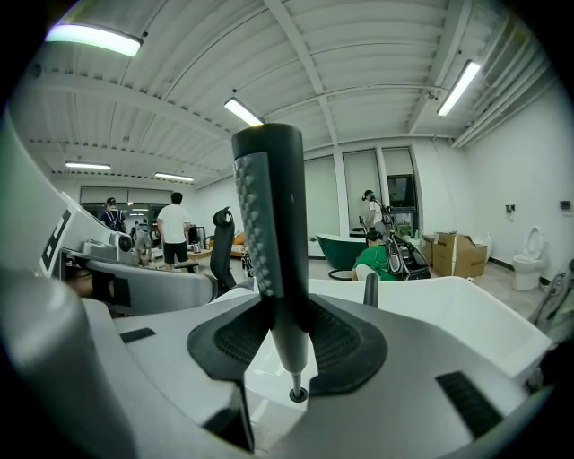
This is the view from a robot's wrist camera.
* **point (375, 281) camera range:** 21.6 cm.
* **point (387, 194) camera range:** 261.2 cm.
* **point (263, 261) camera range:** 6.4 cm.
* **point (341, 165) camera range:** 298.3 cm.
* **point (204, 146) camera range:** 270.8 cm.
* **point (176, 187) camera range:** 445.7 cm.
